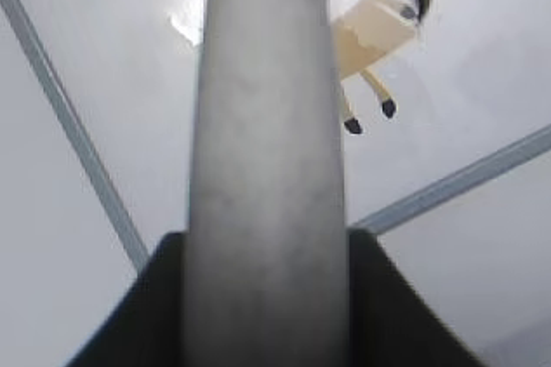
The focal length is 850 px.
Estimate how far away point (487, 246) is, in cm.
34.1
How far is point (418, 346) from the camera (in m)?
0.086
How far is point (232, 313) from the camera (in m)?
0.088
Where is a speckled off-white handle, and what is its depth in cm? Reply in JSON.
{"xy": [265, 300], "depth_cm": 8.8}
